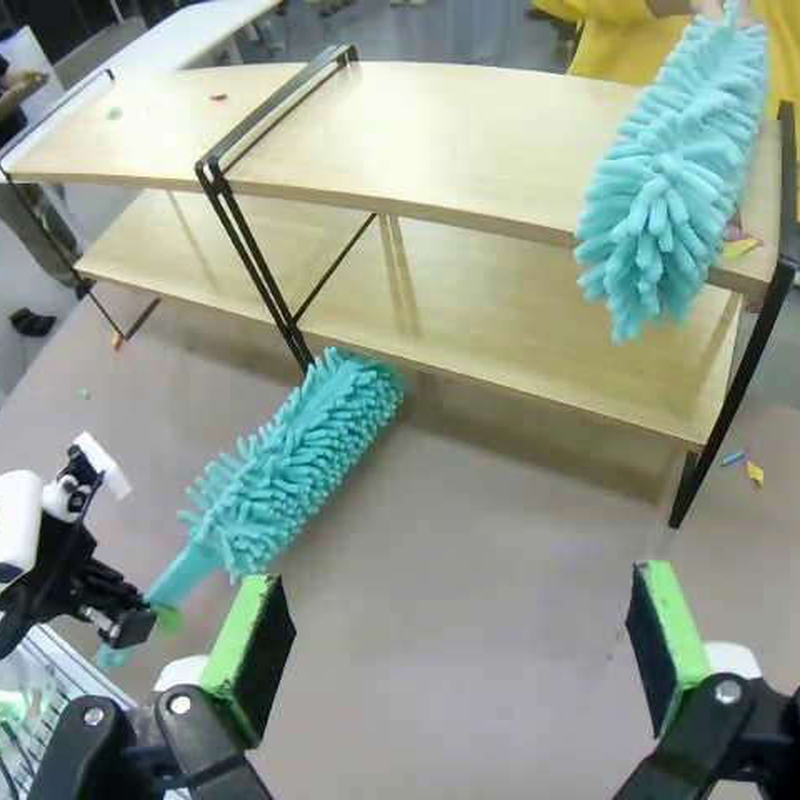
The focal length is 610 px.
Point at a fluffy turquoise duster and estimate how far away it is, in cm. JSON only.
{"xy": [255, 499], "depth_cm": 49.4}
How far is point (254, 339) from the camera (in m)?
0.783
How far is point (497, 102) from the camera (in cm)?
41.9
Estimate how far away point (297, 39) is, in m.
2.665
